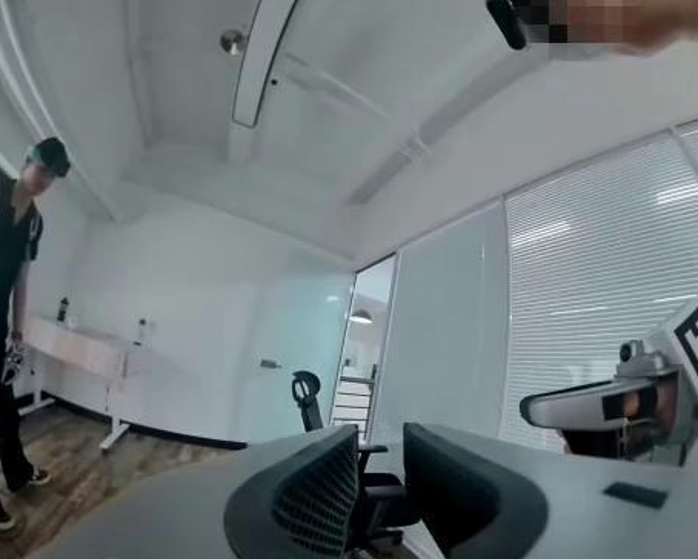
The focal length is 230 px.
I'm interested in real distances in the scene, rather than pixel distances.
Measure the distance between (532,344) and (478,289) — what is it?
0.501m

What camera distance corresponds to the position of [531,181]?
1.186 metres

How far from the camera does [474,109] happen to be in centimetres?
188.0

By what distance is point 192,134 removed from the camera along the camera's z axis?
8.379 feet

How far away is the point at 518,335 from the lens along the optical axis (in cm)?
99.1

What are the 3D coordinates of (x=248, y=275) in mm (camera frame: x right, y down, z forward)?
(-1149, -60, 2600)

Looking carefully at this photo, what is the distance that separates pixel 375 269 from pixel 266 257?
131.4 centimetres

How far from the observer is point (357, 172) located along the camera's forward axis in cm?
296.8

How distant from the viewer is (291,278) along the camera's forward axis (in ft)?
9.192

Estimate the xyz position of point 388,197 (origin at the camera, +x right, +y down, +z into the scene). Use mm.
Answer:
(487, -1069, 2929)

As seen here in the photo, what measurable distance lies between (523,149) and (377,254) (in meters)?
1.760

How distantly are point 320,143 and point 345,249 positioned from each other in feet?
4.565

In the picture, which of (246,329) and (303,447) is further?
(246,329)

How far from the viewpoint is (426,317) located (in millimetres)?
1672

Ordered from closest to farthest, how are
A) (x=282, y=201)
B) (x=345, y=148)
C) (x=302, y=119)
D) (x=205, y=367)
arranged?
(x=205, y=367), (x=302, y=119), (x=345, y=148), (x=282, y=201)

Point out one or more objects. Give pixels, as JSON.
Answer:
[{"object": "white table", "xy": [83, 352]}, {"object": "long light", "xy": [263, 29]}]

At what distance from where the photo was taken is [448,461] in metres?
0.068

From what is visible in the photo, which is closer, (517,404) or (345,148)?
(517,404)
